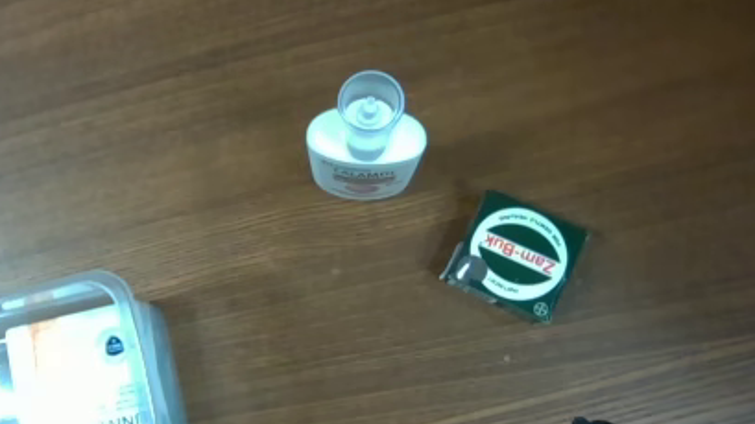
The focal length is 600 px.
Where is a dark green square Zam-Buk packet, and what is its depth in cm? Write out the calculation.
Pixel: (515, 255)
Endpoints: (467, 235), (566, 279)
Apparent span = √((566 − 467)² + (279 − 235)²) = 108 px
True span ≈ 6.2 cm
Distance from the camera = focal length × true span ÷ apparent span = 600 × 6.2 ÷ 108 = 34.4 cm
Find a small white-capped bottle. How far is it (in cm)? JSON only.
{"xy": [364, 137], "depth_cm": 28.8}
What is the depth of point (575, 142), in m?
0.398
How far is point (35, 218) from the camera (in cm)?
42.0
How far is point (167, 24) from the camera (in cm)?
44.1
